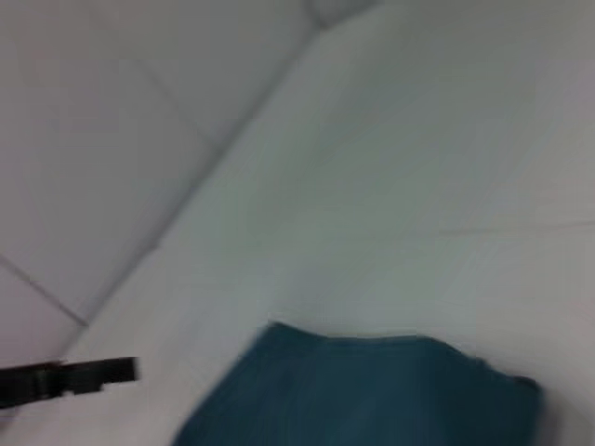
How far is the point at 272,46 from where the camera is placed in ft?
3.683

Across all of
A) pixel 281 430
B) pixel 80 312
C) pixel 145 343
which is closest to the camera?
pixel 281 430

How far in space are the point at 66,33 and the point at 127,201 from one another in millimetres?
266

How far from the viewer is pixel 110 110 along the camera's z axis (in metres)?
0.898

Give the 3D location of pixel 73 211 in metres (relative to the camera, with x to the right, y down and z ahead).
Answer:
(-0.346, -0.022, 0.858)

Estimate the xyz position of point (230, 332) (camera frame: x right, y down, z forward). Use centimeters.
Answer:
(-7.5, 11.0, 58.5)

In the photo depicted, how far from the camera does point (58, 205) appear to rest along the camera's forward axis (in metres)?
0.842

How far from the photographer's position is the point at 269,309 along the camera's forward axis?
0.569m

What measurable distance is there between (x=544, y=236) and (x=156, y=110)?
0.713 m

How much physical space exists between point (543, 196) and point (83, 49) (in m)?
0.720

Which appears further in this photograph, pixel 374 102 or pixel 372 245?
pixel 374 102

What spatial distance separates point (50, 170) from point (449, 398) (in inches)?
28.01

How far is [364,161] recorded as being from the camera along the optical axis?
0.667 meters

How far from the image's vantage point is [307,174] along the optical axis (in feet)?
2.429

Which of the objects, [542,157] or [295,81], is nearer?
[542,157]

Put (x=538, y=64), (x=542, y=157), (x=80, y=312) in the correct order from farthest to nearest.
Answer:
(x=80, y=312)
(x=538, y=64)
(x=542, y=157)

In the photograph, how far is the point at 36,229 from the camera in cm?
82.3

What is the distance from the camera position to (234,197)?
2.765ft

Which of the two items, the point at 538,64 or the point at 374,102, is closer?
the point at 538,64

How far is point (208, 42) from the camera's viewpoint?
1023 millimetres

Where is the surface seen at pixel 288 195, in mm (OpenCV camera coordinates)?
(-19, -40, 732)

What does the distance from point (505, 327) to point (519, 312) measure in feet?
0.046

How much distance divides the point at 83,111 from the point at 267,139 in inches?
11.25
